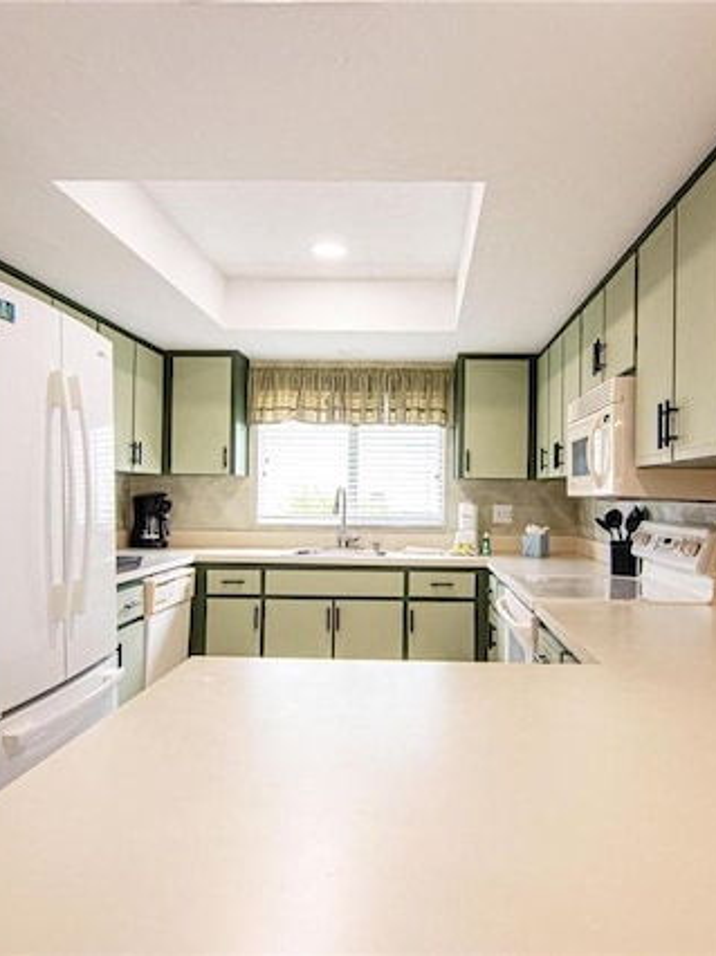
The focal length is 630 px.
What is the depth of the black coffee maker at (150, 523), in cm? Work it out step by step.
Endpoints: (150, 492), (150, 548)
Physical size ≈ 35.5 cm
Size in the image = 548 - 492 = 56 px
Depth = focal length × physical size / size in the image = 630 × 35.5 / 56 = 399.4 cm
